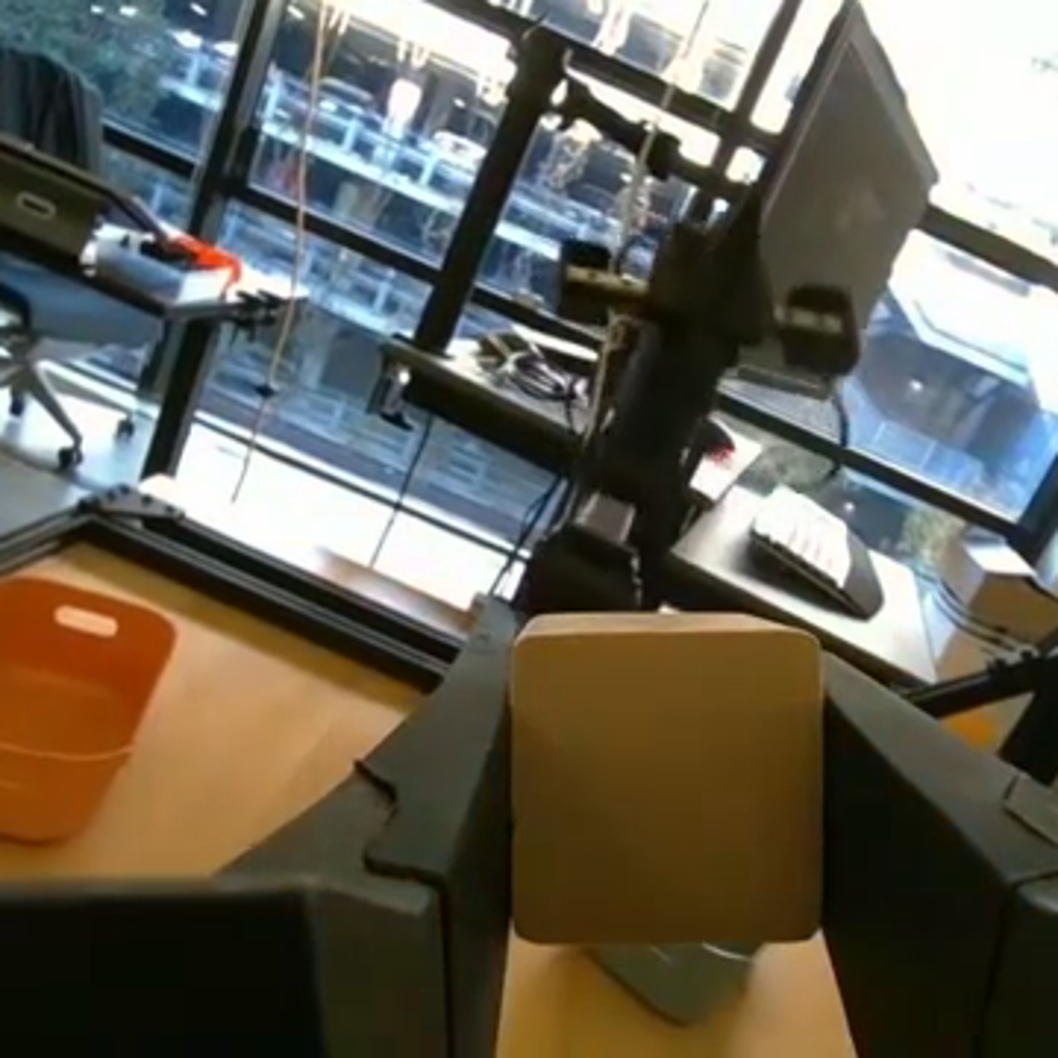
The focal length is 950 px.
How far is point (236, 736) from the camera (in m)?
0.594
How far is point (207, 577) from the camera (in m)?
0.738
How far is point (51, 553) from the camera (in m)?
0.691
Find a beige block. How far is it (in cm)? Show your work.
Pixel: (662, 700)
Opposite edges: (667, 615), (667, 941)
Span in the image = 941 - 615 = 326 px
True span ~ 3.1 cm
Distance from the camera = focal length * true span / span in the image = 950 * 3.1 / 326 = 9.0 cm
